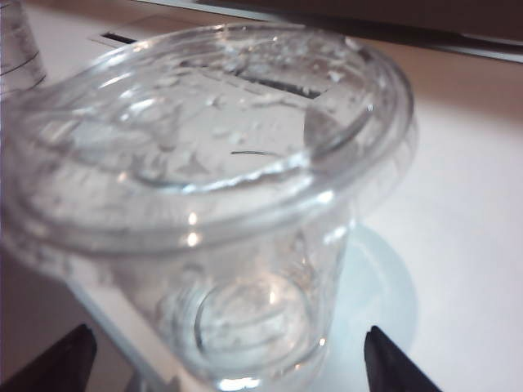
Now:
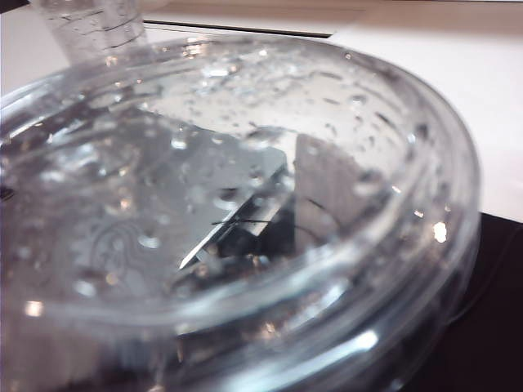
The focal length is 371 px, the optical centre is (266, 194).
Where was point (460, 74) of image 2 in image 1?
[488, 196]
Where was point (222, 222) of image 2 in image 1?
out of view
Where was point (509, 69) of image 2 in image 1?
out of view
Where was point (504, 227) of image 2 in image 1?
out of view
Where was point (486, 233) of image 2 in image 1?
out of view
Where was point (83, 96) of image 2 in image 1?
out of view
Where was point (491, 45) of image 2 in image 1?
out of view
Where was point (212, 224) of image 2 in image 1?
out of view
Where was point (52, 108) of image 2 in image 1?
out of view
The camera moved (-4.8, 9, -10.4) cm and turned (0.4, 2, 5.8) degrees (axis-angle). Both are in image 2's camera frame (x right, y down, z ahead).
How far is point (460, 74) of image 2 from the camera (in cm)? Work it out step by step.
Match in image 1: (488, 196)
Lens distortion: small
Corrected for the turn = (488, 196) rotated by (-0.4, -2, -5.8) degrees = (470, 177)
Shift in y = 177 − 74 = 103 px
Pixels from centre = 177 − 194 = -17 px
Depth = (focal length × move down − pixels from centre × move ahead) ÷ shift = (371 × 9 − (-17) × (-10.4)) ÷ 103 = (3339 − 176.8) ÷ 103 = 3162.2 ÷ 103 = 30.7 cm
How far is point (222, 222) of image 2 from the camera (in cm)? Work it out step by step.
Match in image 1: out of view, so can't triangulate
Depth by eye ≈ 20.9 cm
